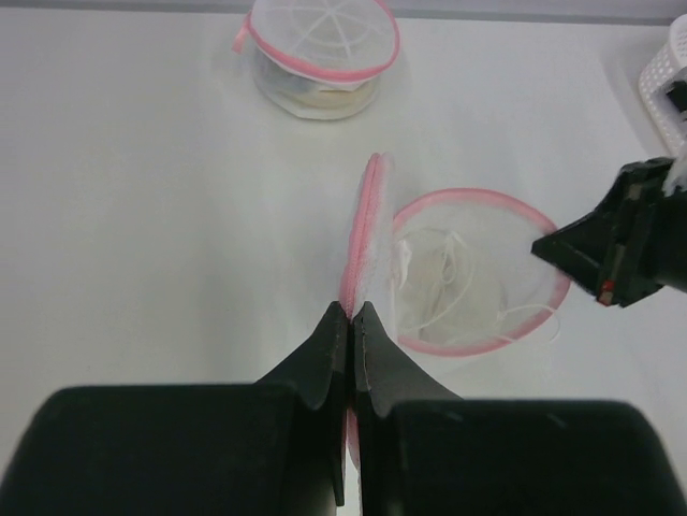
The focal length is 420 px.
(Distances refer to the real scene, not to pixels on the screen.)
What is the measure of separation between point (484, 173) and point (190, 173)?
1.198 ft

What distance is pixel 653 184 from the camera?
26.0 cm

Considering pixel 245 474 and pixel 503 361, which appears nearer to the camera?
pixel 245 474

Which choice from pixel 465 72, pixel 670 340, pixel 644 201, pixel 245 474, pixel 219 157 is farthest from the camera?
pixel 465 72

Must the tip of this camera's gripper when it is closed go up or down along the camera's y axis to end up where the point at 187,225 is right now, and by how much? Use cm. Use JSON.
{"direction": "up", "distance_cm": 5.6}

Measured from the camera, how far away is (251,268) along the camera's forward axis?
1.495 ft

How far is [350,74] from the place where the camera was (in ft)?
1.44

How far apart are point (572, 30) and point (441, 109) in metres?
0.30

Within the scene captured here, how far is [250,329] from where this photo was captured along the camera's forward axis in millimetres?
436

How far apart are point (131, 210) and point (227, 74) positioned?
0.21 meters

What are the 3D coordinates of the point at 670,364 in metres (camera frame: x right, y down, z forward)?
(0.396, 0.131, 0.511)

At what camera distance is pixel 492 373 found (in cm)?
46.7

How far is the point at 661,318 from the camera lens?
20.78 inches

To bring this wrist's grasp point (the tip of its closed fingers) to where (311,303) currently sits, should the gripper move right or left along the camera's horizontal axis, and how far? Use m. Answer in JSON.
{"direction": "left", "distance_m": 0.041}

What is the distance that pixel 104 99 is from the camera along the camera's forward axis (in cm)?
48.5

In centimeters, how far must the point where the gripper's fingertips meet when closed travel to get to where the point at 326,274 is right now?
32.0

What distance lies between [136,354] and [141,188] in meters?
0.18

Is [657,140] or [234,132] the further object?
[657,140]

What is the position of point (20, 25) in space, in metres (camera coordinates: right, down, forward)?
(-0.390, -0.277, 0.495)

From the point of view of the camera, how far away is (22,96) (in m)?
0.47

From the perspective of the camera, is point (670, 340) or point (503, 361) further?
point (670, 340)

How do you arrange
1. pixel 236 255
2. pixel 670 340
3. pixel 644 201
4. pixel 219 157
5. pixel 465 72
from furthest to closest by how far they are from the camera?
pixel 465 72 > pixel 670 340 > pixel 219 157 > pixel 236 255 > pixel 644 201

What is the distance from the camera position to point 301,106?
49.9 cm

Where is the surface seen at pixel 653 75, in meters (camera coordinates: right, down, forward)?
(0.447, -0.268, 0.609)

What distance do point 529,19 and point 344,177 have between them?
1.422 feet

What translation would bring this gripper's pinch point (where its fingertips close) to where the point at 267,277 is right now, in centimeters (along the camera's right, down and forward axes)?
(-8.9, 0.2, 30.6)

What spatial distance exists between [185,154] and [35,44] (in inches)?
8.83
